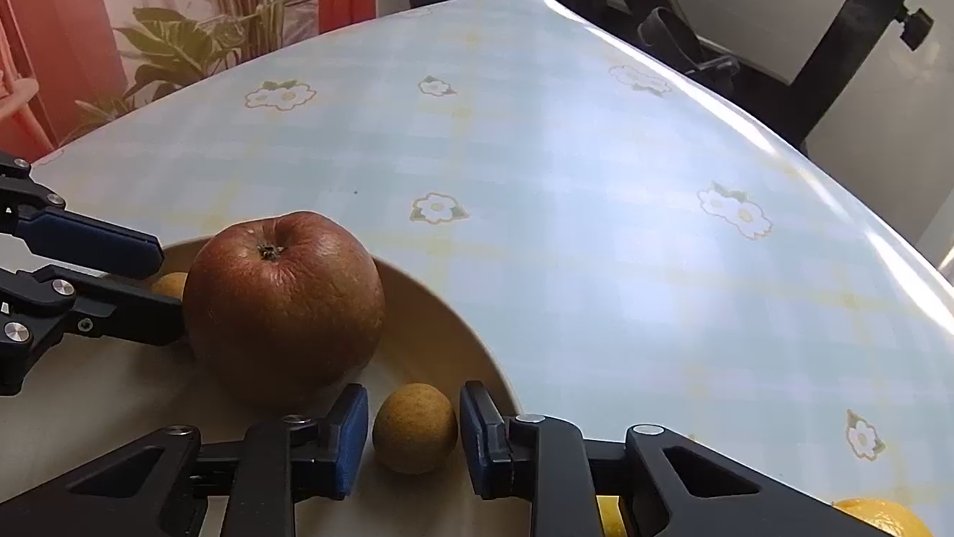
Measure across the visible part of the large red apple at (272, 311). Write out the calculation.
True span ≈ 6.4 cm
Edges: (201, 362), (363, 248)
Span in the image = √((363 - 201)² + (362 - 248)²) = 198 px
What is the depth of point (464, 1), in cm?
44.3
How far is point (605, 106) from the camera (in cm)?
32.3
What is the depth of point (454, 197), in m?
0.264
